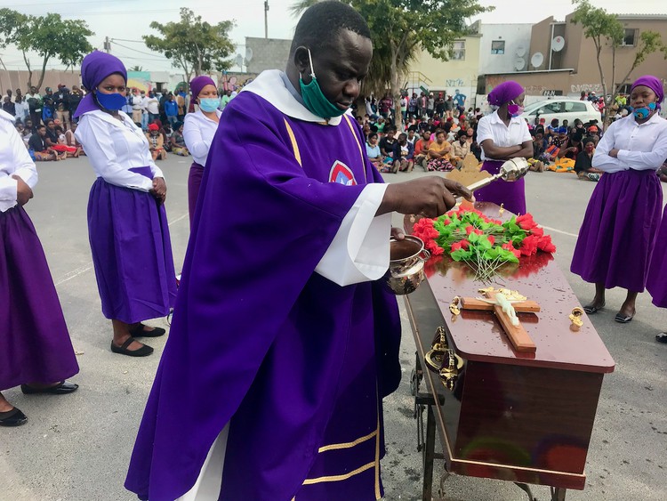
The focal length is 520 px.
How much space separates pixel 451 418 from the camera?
2158 mm

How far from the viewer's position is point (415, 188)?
61.4 inches

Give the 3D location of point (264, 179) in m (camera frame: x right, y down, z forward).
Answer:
(-0.20, -0.21, 1.51)

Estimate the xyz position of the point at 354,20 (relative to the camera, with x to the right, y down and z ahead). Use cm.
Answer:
(7, -75, 171)

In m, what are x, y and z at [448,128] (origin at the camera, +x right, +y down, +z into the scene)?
(3.92, -4.15, 17.83)

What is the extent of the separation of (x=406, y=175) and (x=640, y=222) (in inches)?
358

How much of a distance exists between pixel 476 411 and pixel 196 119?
4.14 meters

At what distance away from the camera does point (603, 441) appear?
3.07 meters

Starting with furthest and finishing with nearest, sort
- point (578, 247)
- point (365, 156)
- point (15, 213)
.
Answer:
point (578, 247) → point (15, 213) → point (365, 156)

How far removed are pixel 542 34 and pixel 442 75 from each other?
722cm

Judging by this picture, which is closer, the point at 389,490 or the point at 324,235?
the point at 324,235

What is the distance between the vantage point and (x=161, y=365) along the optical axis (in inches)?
73.6

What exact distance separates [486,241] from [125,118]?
273 cm

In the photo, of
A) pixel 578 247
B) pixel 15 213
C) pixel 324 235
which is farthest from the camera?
pixel 578 247

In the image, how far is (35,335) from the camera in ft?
10.6

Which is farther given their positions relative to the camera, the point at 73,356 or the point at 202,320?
the point at 73,356

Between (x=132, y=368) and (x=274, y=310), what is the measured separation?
2.65m

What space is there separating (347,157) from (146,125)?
1856 centimetres

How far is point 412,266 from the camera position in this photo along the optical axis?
6.08 ft

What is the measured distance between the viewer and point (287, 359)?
1.73 meters

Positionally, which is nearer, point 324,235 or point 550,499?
point 324,235

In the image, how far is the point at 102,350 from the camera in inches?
162

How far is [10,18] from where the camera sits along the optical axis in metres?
29.5
